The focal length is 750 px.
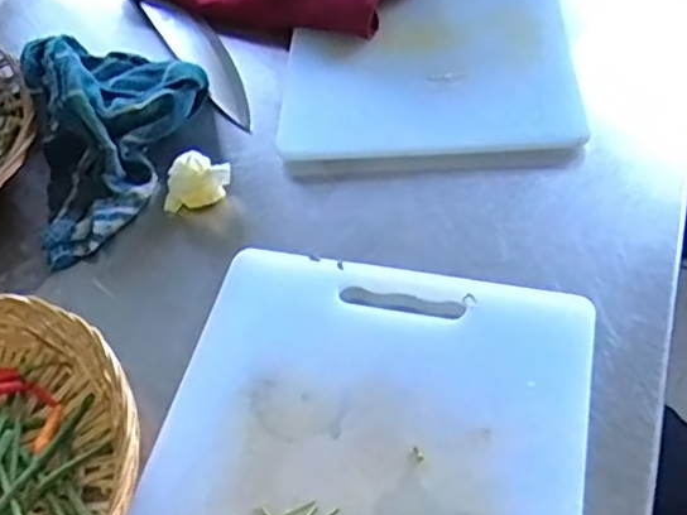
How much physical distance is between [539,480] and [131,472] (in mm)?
206

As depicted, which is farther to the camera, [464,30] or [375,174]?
[464,30]

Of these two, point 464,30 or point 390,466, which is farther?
point 464,30

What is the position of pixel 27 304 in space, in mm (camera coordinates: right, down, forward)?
(-186, 28, 444)

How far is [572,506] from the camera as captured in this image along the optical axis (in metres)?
0.373

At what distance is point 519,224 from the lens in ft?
1.640

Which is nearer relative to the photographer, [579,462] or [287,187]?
[579,462]

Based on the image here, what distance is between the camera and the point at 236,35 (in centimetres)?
63.9

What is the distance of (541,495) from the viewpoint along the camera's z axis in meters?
0.377

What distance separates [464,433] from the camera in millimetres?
406

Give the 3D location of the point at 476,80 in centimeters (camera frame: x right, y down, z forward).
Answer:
(10.3, -13.7, 57.3)

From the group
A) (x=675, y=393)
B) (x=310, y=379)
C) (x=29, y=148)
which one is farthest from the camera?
(x=675, y=393)

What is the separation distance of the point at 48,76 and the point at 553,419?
40.8 centimetres

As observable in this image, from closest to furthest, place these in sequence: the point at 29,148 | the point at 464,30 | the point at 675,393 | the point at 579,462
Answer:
the point at 579,462 < the point at 29,148 < the point at 464,30 < the point at 675,393

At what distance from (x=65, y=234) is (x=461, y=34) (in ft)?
1.108

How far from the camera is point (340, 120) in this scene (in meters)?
0.564

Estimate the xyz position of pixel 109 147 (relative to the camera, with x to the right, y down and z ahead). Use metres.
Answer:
(-0.165, -0.078, 0.529)

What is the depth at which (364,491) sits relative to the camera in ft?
1.290

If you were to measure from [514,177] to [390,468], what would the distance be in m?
0.235

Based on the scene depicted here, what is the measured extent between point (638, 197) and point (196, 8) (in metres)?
0.404

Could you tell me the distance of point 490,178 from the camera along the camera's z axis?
533 millimetres

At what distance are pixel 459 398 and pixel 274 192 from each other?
0.692 feet

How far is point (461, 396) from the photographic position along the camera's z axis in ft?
1.378
